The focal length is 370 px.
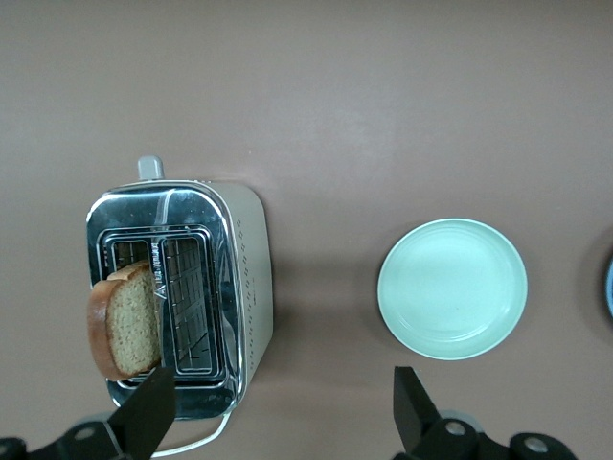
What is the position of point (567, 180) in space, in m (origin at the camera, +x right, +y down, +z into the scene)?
(0.343, -0.072, 0.489)

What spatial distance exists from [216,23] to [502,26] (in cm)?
37.5

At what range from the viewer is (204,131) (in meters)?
0.521

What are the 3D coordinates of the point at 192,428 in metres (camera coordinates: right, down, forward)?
(-0.187, 0.309, 0.585)

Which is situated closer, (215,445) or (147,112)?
(147,112)

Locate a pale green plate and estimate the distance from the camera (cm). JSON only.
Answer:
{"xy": [453, 287], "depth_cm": 51.6}

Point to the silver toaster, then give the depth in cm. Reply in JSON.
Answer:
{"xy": [244, 287], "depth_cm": 37.9}

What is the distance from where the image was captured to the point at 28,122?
0.540 m

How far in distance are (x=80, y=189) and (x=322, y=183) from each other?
0.359 metres

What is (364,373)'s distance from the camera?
549 mm

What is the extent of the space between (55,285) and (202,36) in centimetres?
43.4

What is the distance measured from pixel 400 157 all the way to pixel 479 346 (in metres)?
0.284

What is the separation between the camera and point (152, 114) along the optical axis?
0.524 metres

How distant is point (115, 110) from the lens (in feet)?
1.730

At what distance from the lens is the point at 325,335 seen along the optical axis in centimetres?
54.6

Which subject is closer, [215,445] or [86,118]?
[86,118]

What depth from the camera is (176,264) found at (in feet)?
1.240

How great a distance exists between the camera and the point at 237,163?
523mm

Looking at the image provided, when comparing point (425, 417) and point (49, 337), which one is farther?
point (49, 337)
